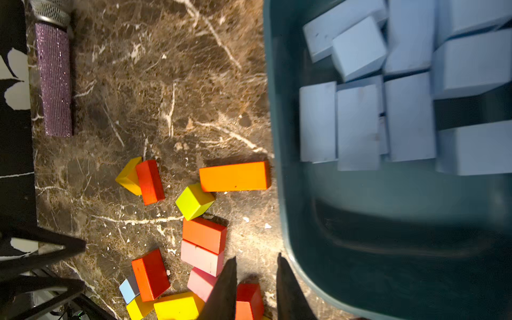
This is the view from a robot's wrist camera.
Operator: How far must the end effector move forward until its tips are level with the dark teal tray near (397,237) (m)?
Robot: 0.054 m
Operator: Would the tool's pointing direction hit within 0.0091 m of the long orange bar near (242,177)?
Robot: no
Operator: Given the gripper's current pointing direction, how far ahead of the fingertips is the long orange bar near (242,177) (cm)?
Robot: 11.4 cm
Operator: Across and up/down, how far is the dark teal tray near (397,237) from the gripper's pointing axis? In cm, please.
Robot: 12.7 cm right; 3.7 cm down
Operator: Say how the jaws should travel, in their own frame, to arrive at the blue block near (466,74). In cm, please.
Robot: 13.7 cm right; 8.5 cm up; 6.6 cm forward
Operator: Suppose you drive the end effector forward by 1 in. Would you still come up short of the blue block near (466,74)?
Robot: yes
